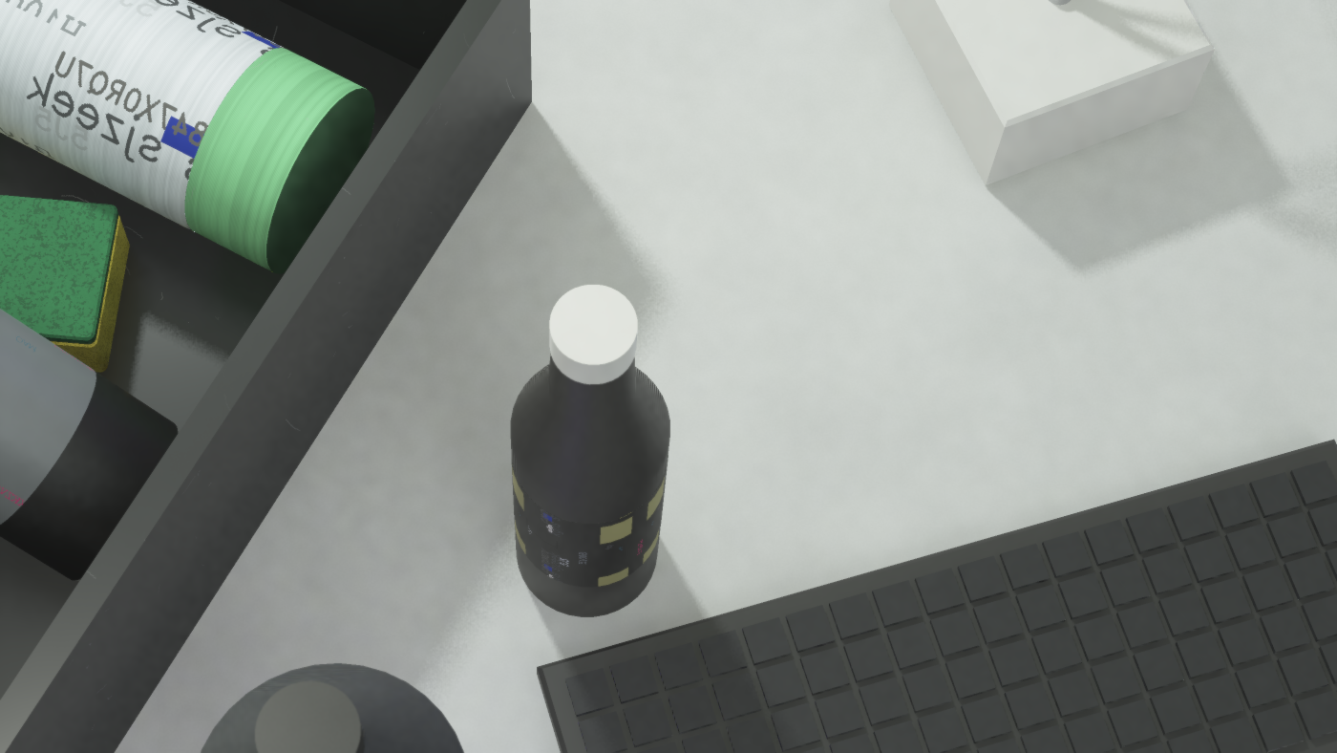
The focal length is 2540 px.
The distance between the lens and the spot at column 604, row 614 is 1064mm.
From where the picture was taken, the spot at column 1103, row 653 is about 1049mm away.
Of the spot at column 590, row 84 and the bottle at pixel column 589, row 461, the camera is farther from the spot at column 590, row 84.
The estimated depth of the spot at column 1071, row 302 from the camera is 1130mm.
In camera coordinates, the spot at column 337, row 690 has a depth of 727mm.
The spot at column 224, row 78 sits 1055mm from the camera.
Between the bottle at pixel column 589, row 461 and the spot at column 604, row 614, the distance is 160mm.
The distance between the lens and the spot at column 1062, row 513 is 1091mm.
